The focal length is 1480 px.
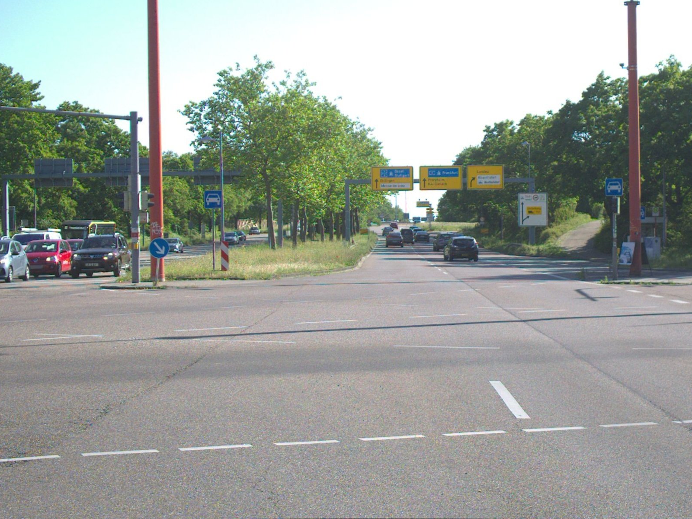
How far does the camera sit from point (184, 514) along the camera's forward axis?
846 cm

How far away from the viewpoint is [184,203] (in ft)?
144

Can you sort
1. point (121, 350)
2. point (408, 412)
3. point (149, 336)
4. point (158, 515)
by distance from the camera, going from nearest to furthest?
point (158, 515), point (408, 412), point (121, 350), point (149, 336)

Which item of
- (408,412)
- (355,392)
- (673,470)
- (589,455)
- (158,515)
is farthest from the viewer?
(355,392)

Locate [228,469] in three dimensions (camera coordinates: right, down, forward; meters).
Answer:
(-0.80, 1.41, 10.03)

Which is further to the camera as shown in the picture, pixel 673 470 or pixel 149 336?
pixel 149 336

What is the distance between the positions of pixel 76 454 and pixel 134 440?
658mm

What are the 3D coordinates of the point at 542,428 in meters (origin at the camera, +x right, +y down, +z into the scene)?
(1.59, 1.37, 12.04)

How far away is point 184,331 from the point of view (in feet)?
76.2

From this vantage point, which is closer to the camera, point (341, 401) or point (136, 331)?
point (341, 401)

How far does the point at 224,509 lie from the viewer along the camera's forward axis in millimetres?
8496

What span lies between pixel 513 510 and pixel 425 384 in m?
6.83

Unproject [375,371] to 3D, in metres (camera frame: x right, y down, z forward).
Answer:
(0.33, 1.26, 16.73)

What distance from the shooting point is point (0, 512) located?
8600 millimetres

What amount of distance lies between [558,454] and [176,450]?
2.78 m

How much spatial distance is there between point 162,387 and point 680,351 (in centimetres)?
769

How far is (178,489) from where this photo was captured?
9234mm

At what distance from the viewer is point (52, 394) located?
567 inches

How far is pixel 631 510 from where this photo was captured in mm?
8477

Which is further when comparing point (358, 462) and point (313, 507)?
point (358, 462)

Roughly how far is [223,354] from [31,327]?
6.75 m

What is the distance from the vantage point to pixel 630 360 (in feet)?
61.1

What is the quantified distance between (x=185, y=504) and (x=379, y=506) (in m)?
1.14
